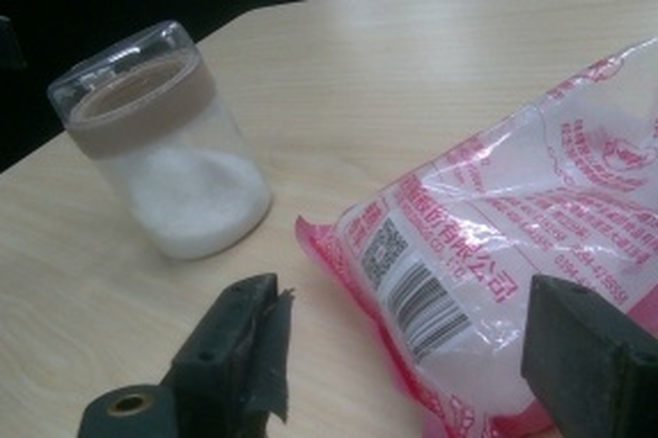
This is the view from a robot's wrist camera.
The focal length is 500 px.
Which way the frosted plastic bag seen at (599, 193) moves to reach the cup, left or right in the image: left.
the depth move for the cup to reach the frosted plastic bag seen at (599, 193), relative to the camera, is closer
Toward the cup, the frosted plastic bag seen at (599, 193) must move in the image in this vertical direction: up.
